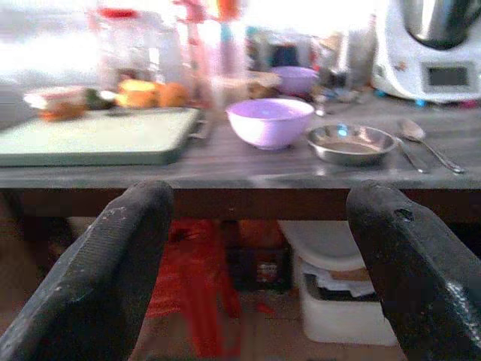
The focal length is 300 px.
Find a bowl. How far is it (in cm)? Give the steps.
Location: (267, 123)
Endpoints: (231, 124), (307, 124)
Apparent size = 307 − 231 = 76 px
Physical size ≈ 12.0 cm
Depth = focal length × physical size ÷ apparent size = 300 × 12.0 ÷ 76 = 47.4 cm
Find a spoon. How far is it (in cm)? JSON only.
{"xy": [411, 131], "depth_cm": 53.8}
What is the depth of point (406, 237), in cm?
6.8
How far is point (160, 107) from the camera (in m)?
0.708
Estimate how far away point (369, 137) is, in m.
0.490
